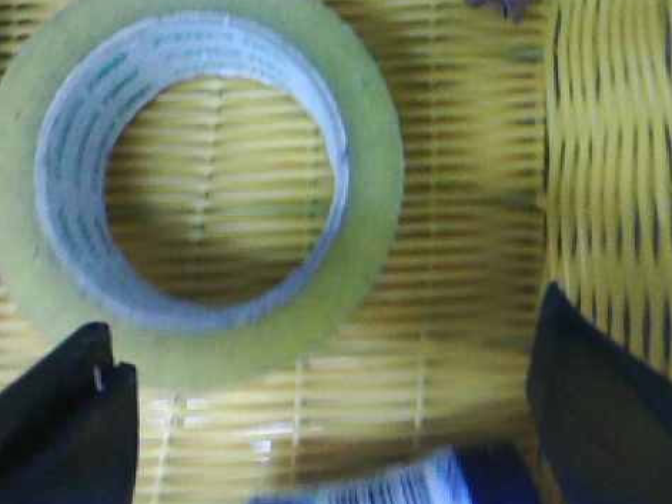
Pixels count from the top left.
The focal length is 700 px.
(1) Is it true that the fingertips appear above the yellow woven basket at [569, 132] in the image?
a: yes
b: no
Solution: b
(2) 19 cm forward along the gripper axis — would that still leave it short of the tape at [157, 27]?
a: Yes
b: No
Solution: b
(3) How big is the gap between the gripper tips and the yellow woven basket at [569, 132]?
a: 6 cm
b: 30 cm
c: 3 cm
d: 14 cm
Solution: d
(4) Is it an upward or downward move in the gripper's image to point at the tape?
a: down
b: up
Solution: b
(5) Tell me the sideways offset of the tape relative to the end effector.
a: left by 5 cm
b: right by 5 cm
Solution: a
